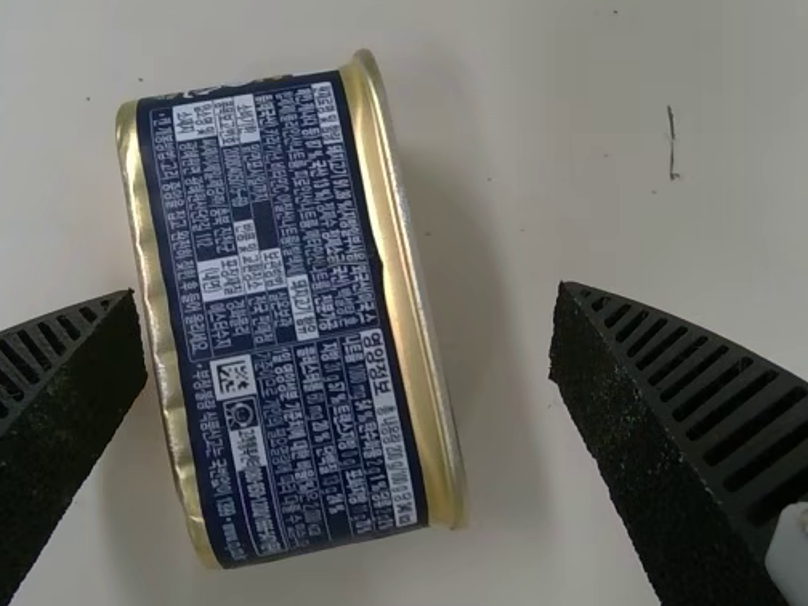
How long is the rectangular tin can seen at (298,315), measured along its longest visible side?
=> 9 cm
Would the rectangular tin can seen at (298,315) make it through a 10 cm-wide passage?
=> yes
